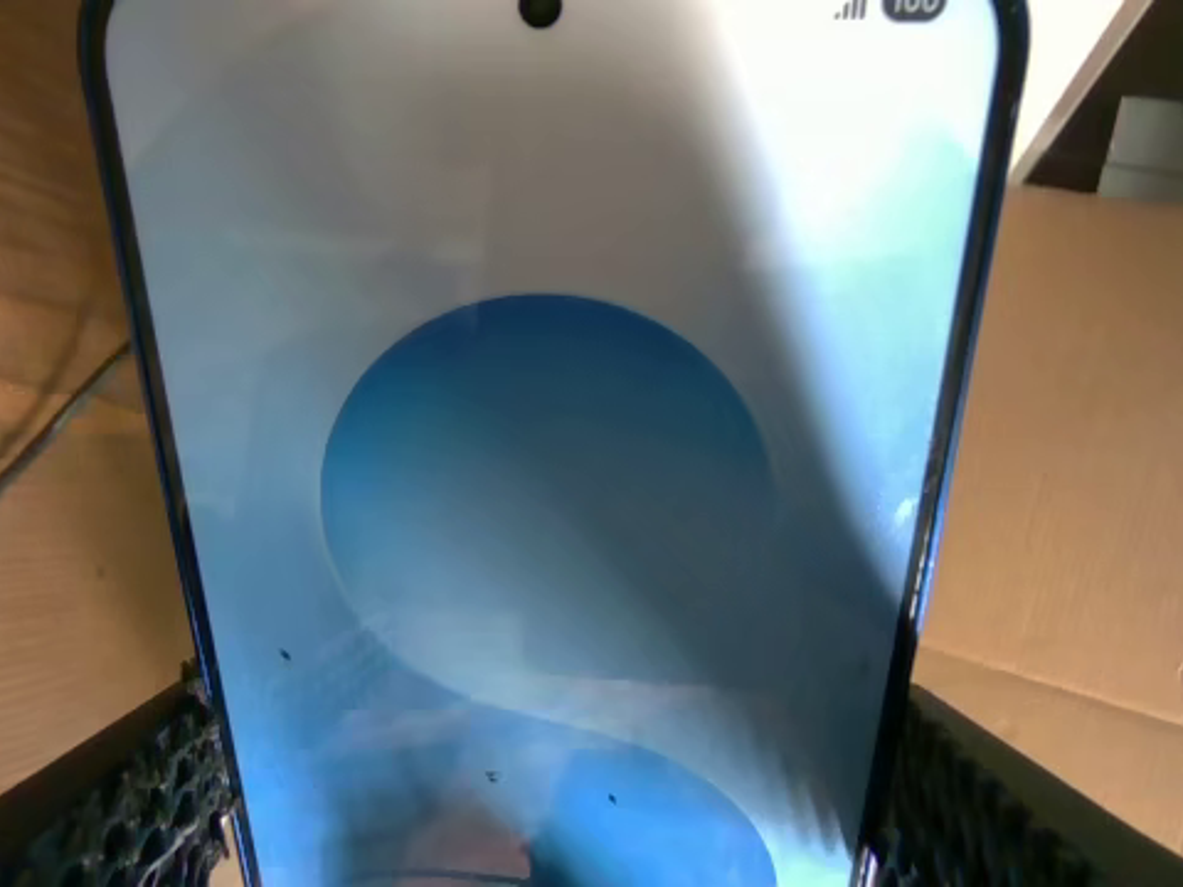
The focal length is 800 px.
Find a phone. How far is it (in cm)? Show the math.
Position in the image: (553, 245)
Opposite edges: (158, 443), (952, 443)
Span in the image = 952 − 158 = 794 px
True span ≈ 7.3 cm
Depth = focal length × true span ÷ span in the image = 800 × 7.3 ÷ 794 = 7.4 cm
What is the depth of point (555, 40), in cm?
6.1
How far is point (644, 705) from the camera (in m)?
0.083
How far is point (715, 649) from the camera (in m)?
0.080
